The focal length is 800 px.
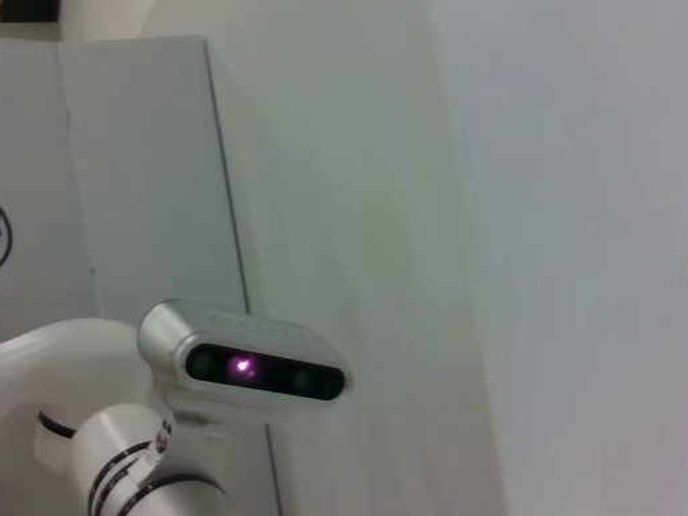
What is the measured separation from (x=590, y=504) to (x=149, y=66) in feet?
4.78

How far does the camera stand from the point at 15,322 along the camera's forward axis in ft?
5.42

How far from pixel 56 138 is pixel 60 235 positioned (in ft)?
0.69

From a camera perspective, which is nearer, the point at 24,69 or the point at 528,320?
the point at 528,320

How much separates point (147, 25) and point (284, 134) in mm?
950

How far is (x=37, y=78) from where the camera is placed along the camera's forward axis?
172.6 centimetres

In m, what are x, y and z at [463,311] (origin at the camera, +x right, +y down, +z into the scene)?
(0.161, 0.072, 1.084)

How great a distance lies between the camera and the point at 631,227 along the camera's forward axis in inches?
23.48

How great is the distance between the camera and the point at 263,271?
171.9 cm

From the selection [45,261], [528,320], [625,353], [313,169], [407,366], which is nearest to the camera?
[625,353]

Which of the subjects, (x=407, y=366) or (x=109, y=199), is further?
(x=109, y=199)

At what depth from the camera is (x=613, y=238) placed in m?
0.62

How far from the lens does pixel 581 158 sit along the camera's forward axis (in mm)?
636

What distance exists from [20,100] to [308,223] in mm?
707

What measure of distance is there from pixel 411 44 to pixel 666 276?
637mm

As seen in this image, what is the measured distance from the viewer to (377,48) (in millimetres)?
1200

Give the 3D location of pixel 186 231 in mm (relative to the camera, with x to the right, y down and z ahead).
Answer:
(-354, -60, 1794)

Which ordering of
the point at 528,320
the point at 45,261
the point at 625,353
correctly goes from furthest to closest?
the point at 45,261
the point at 528,320
the point at 625,353

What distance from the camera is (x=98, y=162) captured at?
5.736 ft

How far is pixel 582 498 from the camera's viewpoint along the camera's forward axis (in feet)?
2.28

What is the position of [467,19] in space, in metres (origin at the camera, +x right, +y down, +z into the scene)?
(0.114, -0.220, 0.746)

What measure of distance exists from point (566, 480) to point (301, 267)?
0.90 metres

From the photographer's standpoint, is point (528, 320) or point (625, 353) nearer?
point (625, 353)
